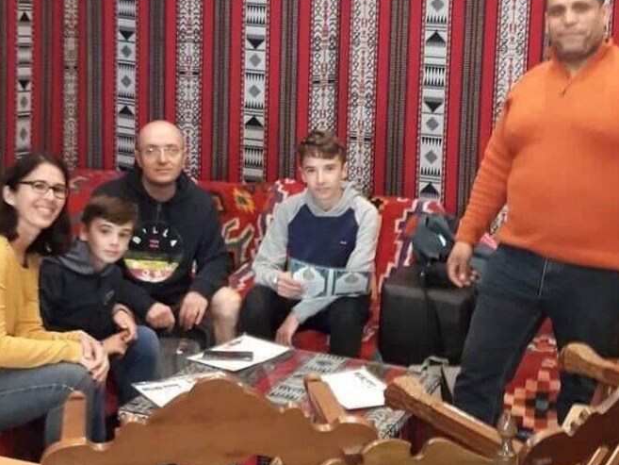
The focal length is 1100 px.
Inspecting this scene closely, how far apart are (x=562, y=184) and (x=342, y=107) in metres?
1.86

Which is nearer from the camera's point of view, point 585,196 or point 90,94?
point 585,196

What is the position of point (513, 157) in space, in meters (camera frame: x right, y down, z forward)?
(0.54, -0.20, 2.88)

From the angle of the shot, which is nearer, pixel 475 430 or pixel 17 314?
pixel 475 430

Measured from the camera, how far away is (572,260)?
105 inches

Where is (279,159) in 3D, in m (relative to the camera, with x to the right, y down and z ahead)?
(-0.12, -0.30, 4.53)

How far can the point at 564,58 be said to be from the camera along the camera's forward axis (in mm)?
2698

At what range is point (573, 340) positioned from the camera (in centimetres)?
274

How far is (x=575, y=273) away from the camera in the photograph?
105 inches

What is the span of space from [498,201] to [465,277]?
227 millimetres

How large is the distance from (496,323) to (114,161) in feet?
7.96

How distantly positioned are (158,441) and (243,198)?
2.85m

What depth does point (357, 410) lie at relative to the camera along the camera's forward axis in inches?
107

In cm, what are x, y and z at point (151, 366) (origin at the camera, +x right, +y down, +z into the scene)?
(-47, 40, 328)

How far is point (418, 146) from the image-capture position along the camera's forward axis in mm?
4341

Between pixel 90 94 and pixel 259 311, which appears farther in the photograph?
pixel 90 94

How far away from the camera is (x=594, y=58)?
267cm

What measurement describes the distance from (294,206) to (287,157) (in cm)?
63

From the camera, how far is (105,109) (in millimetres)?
4732

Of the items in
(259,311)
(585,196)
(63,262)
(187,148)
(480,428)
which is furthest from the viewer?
(187,148)

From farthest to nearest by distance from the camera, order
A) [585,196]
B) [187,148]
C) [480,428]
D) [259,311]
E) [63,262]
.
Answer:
[187,148] > [259,311] > [63,262] > [585,196] > [480,428]

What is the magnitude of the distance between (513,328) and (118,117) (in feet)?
8.10

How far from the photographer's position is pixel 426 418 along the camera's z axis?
1677 mm
